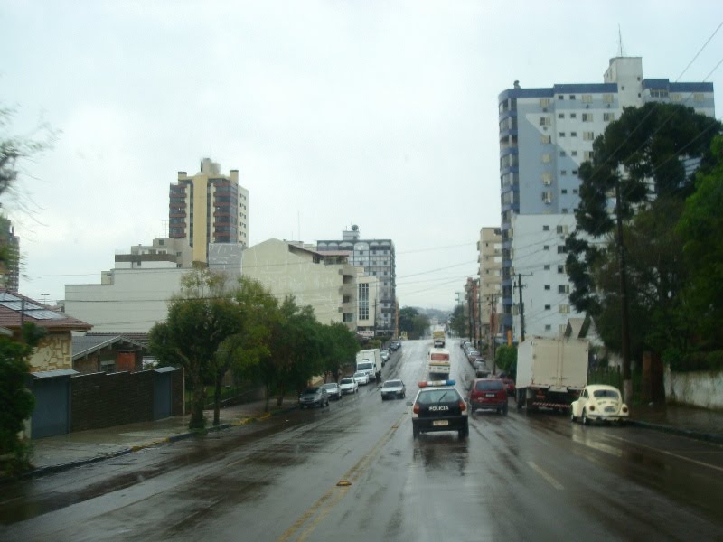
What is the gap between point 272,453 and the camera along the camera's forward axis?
19.7 meters

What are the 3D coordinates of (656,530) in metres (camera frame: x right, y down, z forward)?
(3.48, 3.06, 9.10)

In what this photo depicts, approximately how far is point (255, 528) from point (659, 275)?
107ft

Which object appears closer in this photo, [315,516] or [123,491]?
[315,516]

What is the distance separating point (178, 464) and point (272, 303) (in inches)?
1096

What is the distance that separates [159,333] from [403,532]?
2425 centimetres

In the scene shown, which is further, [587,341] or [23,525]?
[587,341]

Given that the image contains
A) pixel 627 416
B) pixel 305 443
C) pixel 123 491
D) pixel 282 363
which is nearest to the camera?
pixel 123 491

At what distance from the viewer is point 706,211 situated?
21.8 metres

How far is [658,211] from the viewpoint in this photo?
39156 mm

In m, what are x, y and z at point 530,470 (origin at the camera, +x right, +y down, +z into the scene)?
(3.22, 3.80, 14.73)

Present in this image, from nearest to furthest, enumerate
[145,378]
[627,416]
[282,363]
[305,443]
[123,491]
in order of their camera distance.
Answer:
1. [123,491]
2. [305,443]
3. [627,416]
4. [145,378]
5. [282,363]

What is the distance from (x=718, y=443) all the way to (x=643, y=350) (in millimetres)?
20344

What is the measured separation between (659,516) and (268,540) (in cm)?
501

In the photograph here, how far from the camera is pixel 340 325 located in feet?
262

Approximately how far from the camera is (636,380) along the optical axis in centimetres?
4516

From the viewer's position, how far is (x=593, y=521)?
9.70 meters

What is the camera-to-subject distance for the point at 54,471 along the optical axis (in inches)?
709

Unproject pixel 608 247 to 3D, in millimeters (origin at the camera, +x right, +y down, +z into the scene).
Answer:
(13045, -1216, 40750)

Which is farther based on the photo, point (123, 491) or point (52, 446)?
point (52, 446)

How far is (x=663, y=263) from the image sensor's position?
123 ft

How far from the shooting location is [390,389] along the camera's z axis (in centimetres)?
5562

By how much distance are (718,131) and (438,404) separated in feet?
111
